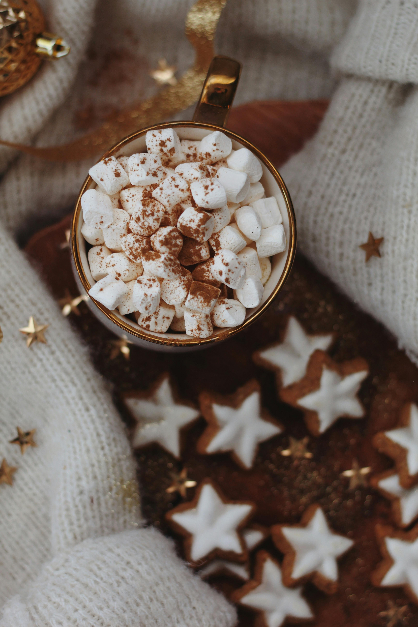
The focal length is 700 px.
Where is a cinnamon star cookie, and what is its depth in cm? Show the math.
Location: (311, 550)
Endpoints: (302, 516), (328, 594)
Size in pixels = sqrt((328 - 302)^2 + (594 - 516)^2) = 82 px
Real size ≈ 3.8 cm
Depth = focal length * real size / size in pixels = 700 * 3.8 / 82 = 32.4 cm
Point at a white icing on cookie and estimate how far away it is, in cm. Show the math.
Location: (160, 419)
Endpoints: (153, 395), (175, 456)
Size in pixels = sqrt((175 - 153)^2 + (456 - 395)^2) = 65 px
Real size ≈ 3.1 cm
Depth = focal length * real size / size in pixels = 700 * 3.1 / 65 = 33.4 cm
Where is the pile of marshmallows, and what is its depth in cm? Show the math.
Location: (181, 232)
Endpoints: (160, 130), (202, 337)
Size in pixels = sqrt((202 - 160)^2 + (337 - 130)^2) = 211 px
Real size ≈ 8.0 cm
Depth = focal length * real size / size in pixels = 700 * 8.0 / 211 = 26.5 cm
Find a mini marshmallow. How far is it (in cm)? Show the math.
Location: (96, 209)
Endpoints: (89, 189), (103, 227)
Size in pixels = sqrt((103 - 89)^2 + (227 - 189)^2) = 40 px
Real size ≈ 1.5 cm
Depth = focal length * real size / size in pixels = 700 * 1.5 / 40 = 26.2 cm
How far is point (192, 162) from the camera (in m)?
0.272
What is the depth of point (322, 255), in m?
0.336
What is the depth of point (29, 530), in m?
0.323
